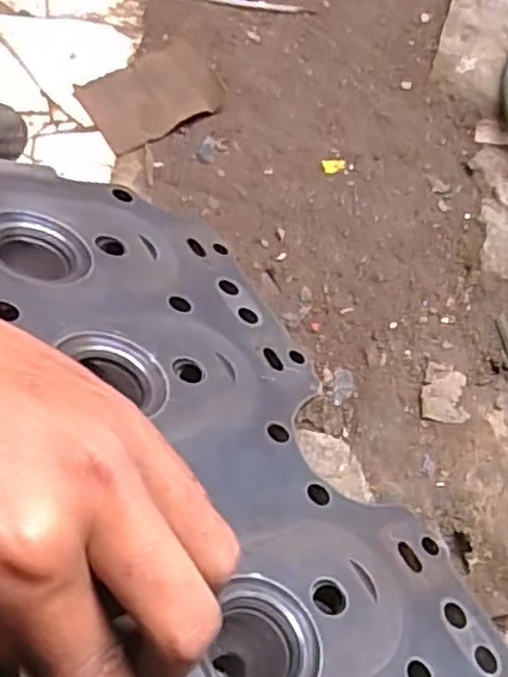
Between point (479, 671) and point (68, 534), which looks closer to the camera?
point (68, 534)

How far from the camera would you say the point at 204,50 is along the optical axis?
585mm

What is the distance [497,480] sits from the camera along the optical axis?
411 mm

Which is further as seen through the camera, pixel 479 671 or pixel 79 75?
pixel 79 75

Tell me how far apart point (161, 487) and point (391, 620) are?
141 millimetres

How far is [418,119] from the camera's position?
54.2 cm

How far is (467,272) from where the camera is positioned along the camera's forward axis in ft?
1.56

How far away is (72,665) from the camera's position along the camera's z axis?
18.8cm

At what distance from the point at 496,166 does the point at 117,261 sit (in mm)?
300

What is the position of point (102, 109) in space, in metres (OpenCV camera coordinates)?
(-0.112, -0.173, 0.565)

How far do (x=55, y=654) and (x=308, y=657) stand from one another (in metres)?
0.11

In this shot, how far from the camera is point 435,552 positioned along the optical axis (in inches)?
12.85

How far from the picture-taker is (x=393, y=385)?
44.3 cm

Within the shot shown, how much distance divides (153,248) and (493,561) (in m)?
0.27

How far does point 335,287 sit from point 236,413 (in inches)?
7.16

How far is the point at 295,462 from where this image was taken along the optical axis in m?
0.33

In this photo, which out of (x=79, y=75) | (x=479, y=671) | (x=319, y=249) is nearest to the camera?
(x=479, y=671)

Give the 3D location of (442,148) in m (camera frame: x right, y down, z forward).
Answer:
(0.146, -0.145, 0.529)

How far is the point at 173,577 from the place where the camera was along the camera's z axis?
0.19m

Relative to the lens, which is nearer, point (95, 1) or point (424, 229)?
point (424, 229)

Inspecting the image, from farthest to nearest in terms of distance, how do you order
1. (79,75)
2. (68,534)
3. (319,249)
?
1. (79,75)
2. (319,249)
3. (68,534)

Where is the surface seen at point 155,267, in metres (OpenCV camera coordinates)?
(-0.050, -0.037, 0.388)

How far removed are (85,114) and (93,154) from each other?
0.04 metres
